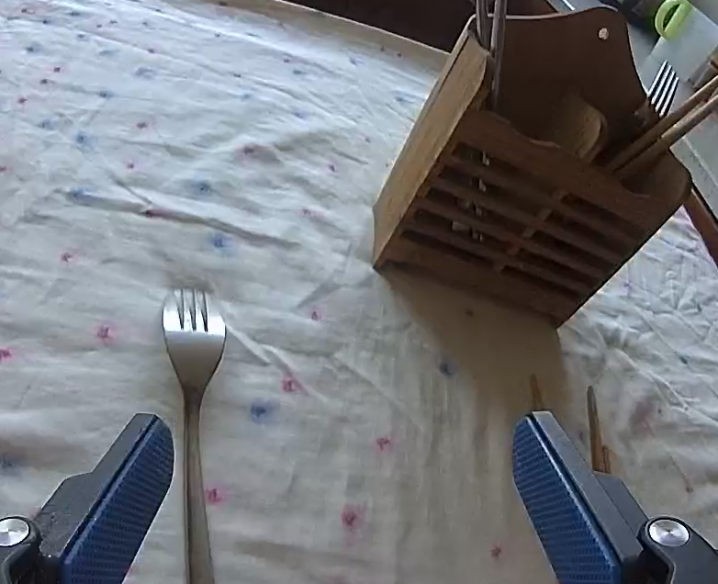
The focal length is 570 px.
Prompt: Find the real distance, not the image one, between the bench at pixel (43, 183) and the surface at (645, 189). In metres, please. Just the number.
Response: 0.342

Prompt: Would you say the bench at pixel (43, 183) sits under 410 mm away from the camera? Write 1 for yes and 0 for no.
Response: 1

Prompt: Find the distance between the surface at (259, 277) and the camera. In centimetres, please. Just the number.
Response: 28.7

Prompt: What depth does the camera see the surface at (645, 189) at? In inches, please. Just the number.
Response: 12.1

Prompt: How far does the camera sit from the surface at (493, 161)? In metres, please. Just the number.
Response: 0.272

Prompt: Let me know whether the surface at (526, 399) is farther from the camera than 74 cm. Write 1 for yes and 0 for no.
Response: 0

